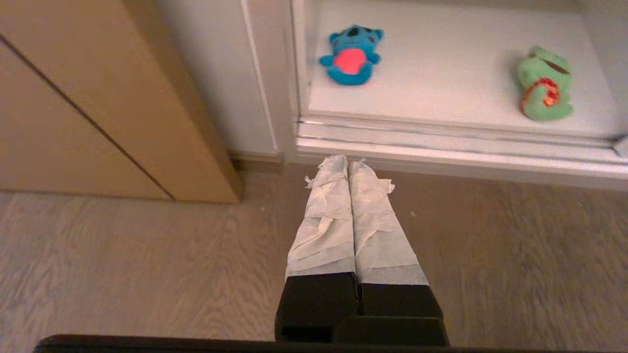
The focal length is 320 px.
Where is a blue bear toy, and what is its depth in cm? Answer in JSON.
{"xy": [354, 58], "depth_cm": 74.4}
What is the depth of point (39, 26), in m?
0.32
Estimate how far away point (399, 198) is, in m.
0.75
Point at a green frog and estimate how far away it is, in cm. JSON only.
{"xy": [543, 67], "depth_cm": 72.0}
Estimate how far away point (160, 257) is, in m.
0.69
